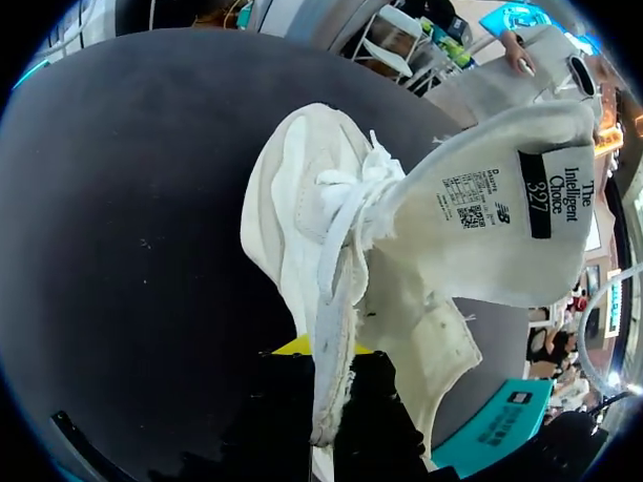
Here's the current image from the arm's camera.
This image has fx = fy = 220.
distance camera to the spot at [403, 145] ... 280 mm.
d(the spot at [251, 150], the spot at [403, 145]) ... 212 mm.
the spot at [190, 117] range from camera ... 160 mm.
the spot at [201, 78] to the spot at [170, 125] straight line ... 78 mm.
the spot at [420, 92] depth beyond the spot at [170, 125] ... 1398 mm.
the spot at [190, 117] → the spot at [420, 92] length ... 2122 mm.
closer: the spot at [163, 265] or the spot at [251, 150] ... The spot at [163, 265].
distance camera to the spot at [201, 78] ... 171 mm.
